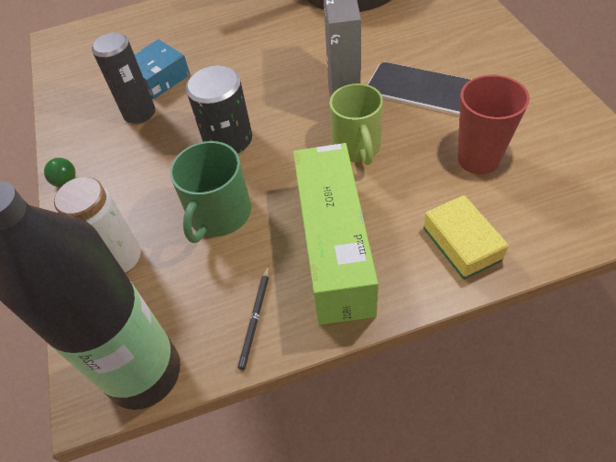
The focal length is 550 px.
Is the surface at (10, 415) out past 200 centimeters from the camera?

No

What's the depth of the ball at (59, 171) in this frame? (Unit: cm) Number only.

75.0

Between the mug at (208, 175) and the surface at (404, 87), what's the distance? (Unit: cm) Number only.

32.9

